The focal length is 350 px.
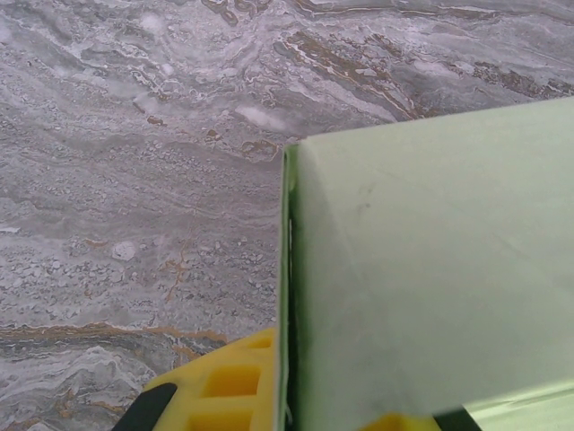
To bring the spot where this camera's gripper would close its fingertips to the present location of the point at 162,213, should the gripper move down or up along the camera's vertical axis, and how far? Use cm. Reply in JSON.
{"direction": "up", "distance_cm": 3.6}

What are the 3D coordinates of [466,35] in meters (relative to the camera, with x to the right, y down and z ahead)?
(0.159, -0.163, 0.315)

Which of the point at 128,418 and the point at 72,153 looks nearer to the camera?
the point at 128,418

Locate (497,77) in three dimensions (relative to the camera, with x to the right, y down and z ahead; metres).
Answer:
(0.174, -0.116, 0.293)

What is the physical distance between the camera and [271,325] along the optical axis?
0.550 ft

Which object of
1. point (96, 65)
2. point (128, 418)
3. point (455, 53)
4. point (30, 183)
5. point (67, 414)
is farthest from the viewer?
point (455, 53)

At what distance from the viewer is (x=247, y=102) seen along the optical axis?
229mm

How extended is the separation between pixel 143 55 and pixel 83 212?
4.69 inches

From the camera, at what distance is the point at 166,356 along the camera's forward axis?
15.3cm

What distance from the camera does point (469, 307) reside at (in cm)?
6.9

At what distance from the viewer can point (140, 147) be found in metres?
0.199

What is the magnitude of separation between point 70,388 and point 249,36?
0.242 meters

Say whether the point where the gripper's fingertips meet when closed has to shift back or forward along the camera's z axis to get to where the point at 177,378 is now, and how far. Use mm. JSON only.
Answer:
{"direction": "back", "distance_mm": 28}

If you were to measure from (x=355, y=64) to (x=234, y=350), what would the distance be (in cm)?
24.7

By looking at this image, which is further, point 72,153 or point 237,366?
point 72,153

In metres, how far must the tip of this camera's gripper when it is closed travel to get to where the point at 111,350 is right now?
0.100

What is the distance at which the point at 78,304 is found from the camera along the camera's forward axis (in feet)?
0.510

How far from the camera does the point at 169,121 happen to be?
0.690 ft

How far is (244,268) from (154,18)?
0.648 ft

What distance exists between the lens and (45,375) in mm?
141

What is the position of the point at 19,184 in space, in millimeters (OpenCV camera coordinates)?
(-137, -16, 176)

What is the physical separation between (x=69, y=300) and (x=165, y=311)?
42mm

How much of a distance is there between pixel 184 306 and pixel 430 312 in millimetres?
124

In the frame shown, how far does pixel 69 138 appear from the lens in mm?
193

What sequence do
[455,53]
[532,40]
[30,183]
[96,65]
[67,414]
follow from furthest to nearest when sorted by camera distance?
[532,40], [455,53], [96,65], [30,183], [67,414]

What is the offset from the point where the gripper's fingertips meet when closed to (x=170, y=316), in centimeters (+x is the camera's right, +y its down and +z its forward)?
(-5.7, 1.1, 6.8)
